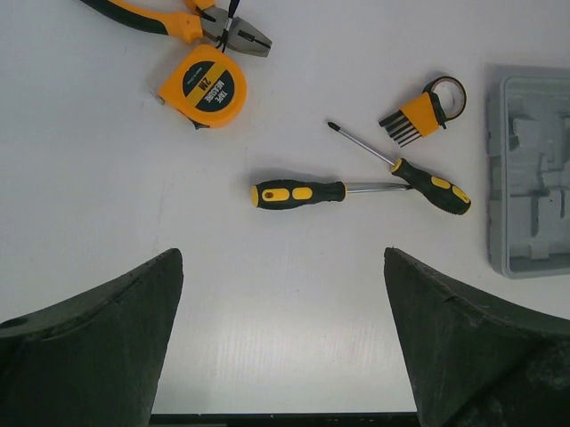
### Which of these two is further from the camera: the yellow-and-black screwdriver at (443, 195), the tape measure at (207, 88)?
The yellow-and-black screwdriver.

### Let's figure out how wide the tape measure at (207, 88) is. In millimeters, please.
About 57 mm.

### Quick one: depth of the orange-handled pliers? In millimeters, please.
About 271 mm.

### What distance separates the orange-handled pliers at (189, 27) from the yellow-and-black screwdriver at (443, 195)? In millimeters, please.
About 262 mm.

